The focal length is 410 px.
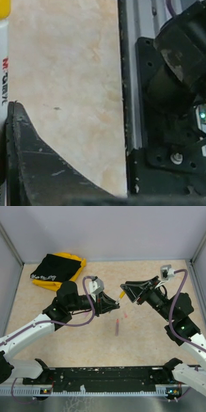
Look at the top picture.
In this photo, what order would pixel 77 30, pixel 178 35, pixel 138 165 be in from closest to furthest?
pixel 178 35, pixel 138 165, pixel 77 30

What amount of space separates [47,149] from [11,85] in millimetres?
420

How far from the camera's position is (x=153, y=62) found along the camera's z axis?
0.591 meters

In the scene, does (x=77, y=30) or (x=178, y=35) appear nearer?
(x=178, y=35)

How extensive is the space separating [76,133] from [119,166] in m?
0.060

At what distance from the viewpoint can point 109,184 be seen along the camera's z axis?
48.5 centimetres

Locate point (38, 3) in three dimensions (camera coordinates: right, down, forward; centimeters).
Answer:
(-9.6, -14.9, 60.0)

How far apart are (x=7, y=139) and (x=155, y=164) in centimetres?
40.0

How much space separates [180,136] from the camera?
53.2 centimetres

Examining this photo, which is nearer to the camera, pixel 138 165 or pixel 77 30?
pixel 138 165

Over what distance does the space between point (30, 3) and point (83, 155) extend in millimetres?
247

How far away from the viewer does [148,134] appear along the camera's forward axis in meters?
0.527

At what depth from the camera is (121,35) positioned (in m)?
0.636

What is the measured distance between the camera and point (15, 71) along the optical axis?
523 millimetres

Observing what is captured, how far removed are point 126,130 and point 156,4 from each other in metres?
0.242

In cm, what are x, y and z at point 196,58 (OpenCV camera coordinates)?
(9.1, -4.6, 45.2)

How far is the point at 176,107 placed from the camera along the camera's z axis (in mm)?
531

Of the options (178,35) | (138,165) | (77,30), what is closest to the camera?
(178,35)

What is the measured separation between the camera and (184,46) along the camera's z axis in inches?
17.99

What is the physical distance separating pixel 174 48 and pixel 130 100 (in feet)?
0.377

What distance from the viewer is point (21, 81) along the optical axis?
517 mm

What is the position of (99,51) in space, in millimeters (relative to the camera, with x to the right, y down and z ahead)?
(-7, -73, 587)
